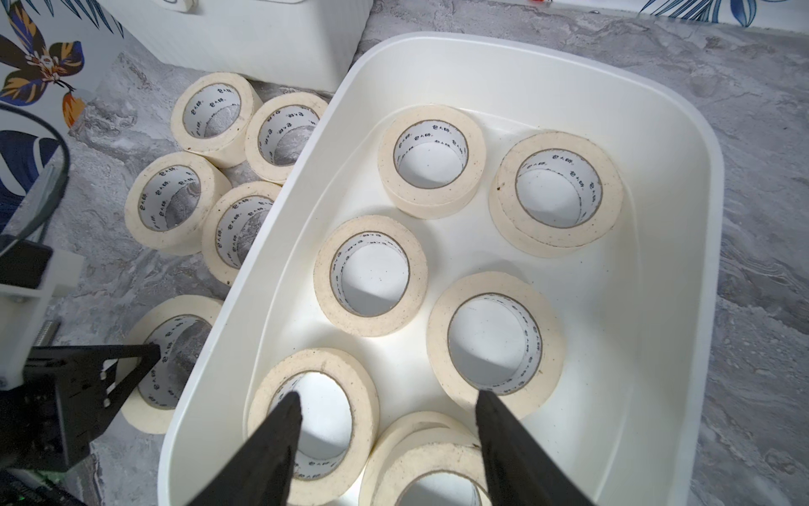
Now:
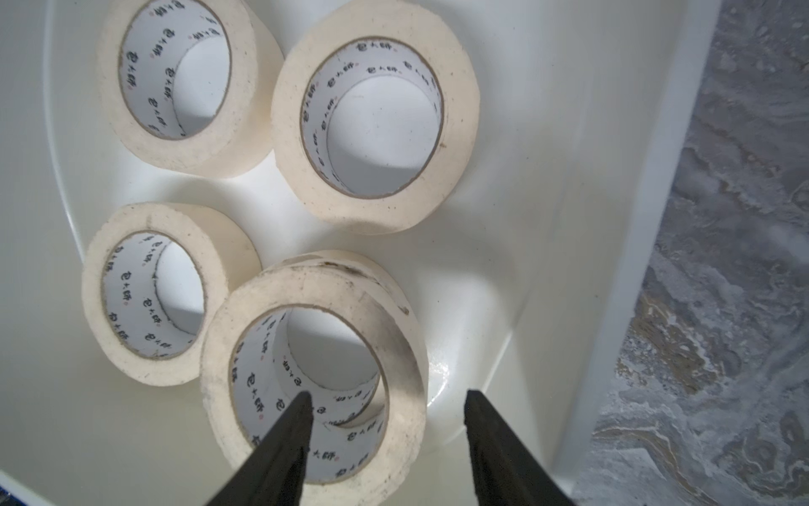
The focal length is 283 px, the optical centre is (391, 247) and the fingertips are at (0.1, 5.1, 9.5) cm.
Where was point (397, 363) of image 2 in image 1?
out of view
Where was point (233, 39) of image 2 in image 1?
[413, 268]
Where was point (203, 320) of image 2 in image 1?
[346, 454]
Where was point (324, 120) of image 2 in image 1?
[452, 323]
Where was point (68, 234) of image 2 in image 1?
[254, 355]
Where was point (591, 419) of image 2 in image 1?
out of view
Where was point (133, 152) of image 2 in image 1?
[325, 314]
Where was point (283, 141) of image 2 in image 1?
[434, 338]
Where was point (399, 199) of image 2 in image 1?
[508, 400]
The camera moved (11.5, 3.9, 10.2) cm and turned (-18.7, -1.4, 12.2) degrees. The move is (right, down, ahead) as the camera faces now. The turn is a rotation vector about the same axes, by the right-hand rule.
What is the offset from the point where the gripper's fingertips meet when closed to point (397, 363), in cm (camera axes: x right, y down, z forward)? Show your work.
Same point in image 1: out of view, so can't triangulate
Estimated depth ≈ 12.3 cm
Right of the camera ≈ 0.2 cm
Down from the camera ≈ 4.7 cm
From the fingertips = (right, down, depth) - fingertips = (0.2, 4.7, 12.3) - (0.1, 5.1, 9.5) = (0.1, -0.4, 2.8) cm
Would the fingertips close on that exact spot? no
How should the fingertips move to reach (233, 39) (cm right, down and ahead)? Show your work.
Same point in image 1: (413, 268)
Lens distortion: small
Without the rotation = (413, 268) rotated by (18.7, 1.4, -12.2) degrees = (415, 169)
Disparity in x = 415 - 233 = 182 px
Pixels from centre = 415 - 391 = 24 px
Depth = (focal length * move right - pixels from centre * move ahead) / disparity = (283 * 11.5 - 24 * 10.2) / 182 = (3254.5 - 244.8) / 182 = 3009.7 / 182 = 16.5 cm
Right of the camera ≈ -9.2 cm
Down from the camera ≈ -11.3 cm
From the fingertips = (right, down, depth) - fingertips = (-9.2, -11.3, 16.5) - (0.1, 5.1, 9.5) = (-9.3, -16.4, 7.0) cm
Would the fingertips close on that exact spot? no
